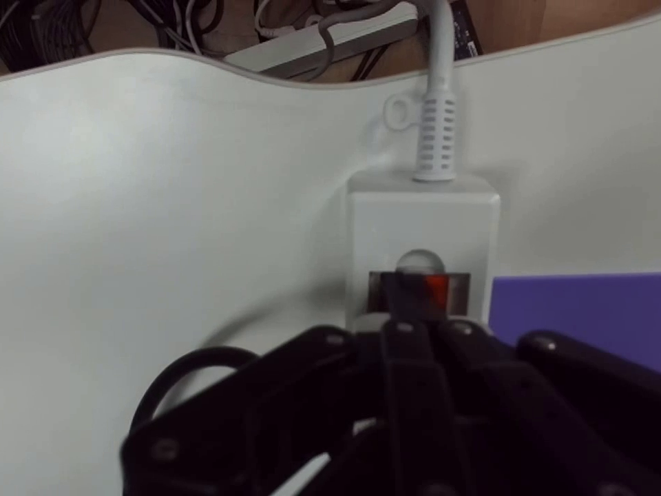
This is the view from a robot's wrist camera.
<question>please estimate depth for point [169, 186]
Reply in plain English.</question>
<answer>The scene depth at point [169, 186] is 19.9 centimeters.</answer>
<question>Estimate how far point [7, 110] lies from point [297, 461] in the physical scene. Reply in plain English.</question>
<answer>Straight-line distance, point [297, 461] to point [7, 110]: 17.2 centimeters.</answer>
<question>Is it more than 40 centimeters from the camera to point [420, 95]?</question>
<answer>No</answer>
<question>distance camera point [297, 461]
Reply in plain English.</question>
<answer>The estimated depth of point [297, 461] from the camera is 11.1 centimeters.</answer>
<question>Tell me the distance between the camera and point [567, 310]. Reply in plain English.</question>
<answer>Point [567, 310] sits 21.5 centimeters from the camera.</answer>
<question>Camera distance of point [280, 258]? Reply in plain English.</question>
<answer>By my estimate, point [280, 258] is 20.8 centimeters from the camera.</answer>
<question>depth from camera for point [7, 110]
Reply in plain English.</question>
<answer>By my estimate, point [7, 110] is 19.0 centimeters from the camera.</answer>
